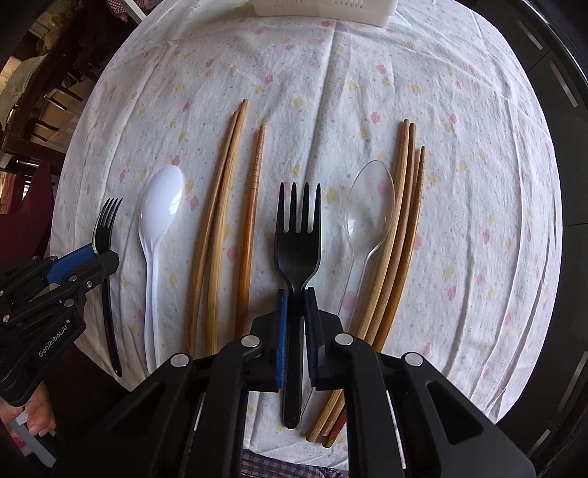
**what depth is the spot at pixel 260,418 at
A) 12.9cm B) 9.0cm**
A

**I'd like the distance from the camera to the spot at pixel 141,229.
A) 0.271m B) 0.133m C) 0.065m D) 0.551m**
B

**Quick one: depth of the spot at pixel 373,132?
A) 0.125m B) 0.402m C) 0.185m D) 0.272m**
A

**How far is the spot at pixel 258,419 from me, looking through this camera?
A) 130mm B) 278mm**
A

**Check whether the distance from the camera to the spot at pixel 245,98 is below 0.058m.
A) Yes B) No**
B

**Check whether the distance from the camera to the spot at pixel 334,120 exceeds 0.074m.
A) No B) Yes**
B

